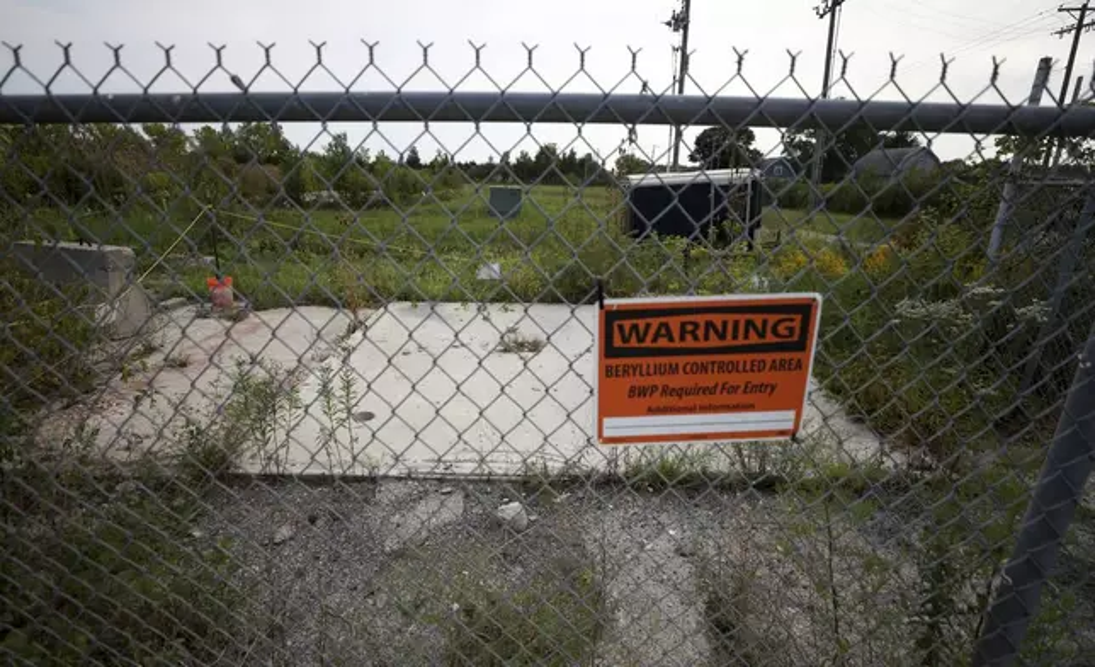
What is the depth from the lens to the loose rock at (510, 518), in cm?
284.9
